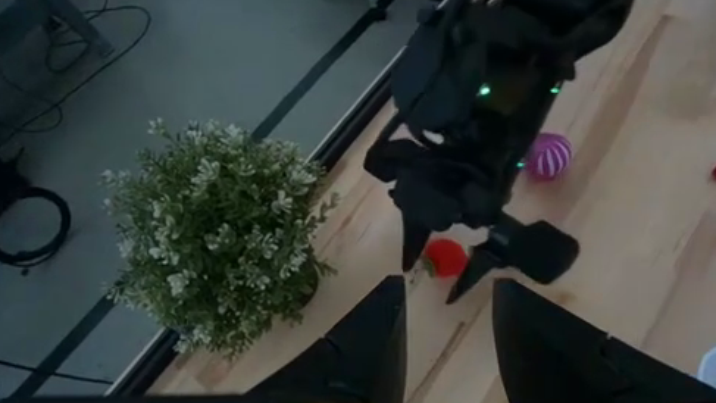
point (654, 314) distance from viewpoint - 0.395 metres
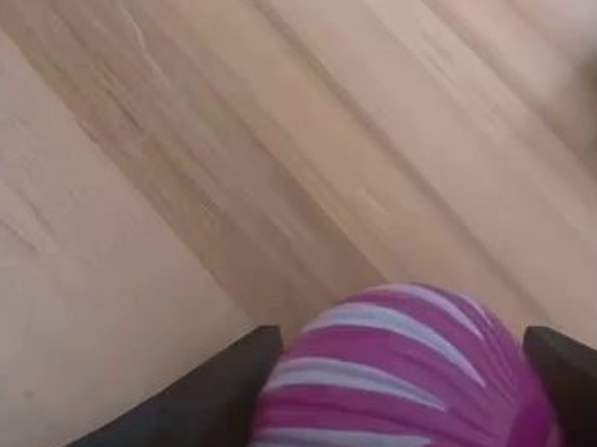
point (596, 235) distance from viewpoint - 0.126 metres
